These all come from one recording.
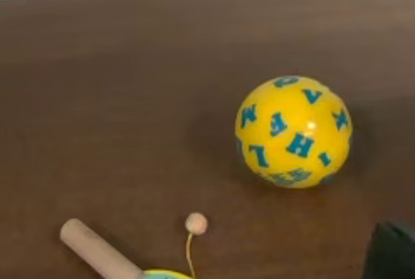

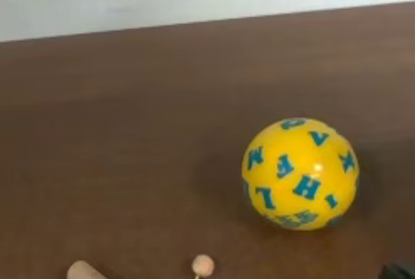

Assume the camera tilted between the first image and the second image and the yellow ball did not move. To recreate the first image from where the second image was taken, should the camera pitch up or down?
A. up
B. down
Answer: B
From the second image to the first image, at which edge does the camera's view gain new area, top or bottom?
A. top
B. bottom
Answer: B
